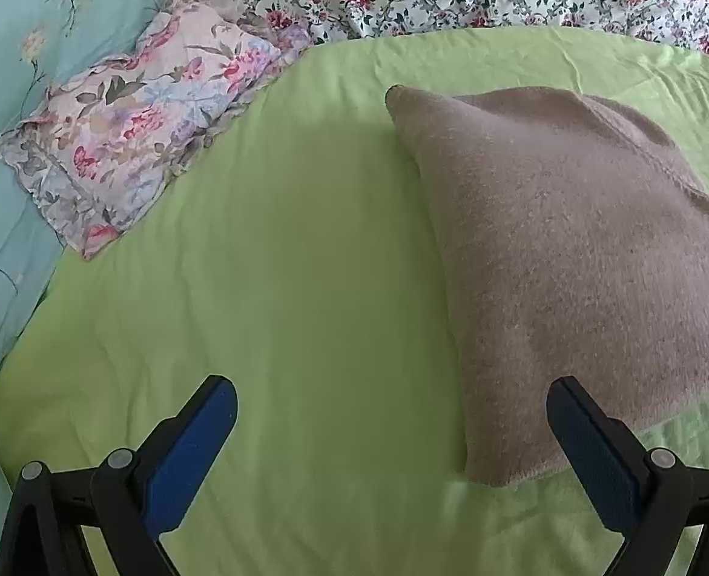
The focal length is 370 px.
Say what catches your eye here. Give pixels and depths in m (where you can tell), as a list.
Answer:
- pastel floral pillow (139,119): 0.370 m
- green sheet (290,288): 0.272 m
- teal floral duvet (6,46)

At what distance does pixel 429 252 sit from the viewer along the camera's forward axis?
0.851ft

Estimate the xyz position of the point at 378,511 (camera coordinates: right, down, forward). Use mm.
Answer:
(9, 116, 169)

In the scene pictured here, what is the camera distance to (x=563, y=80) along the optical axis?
0.339 metres

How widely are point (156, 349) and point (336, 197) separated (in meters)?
0.198

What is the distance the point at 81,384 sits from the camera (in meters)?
0.253

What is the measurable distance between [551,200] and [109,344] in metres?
0.354

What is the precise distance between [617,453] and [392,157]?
0.308m

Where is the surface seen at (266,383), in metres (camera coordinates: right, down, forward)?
(-0.057, 0.061, 0.229)

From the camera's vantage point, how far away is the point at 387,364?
0.717ft

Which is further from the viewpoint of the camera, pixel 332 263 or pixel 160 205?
pixel 160 205

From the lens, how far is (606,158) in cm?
20.3

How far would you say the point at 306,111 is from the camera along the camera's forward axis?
40.8 cm

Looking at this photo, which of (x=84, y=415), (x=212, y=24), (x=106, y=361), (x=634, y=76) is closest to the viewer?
(x=84, y=415)

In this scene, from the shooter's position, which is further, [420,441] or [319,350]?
[319,350]

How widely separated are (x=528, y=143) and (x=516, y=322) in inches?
5.18

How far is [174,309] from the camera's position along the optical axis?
0.950 ft

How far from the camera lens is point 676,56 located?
328mm
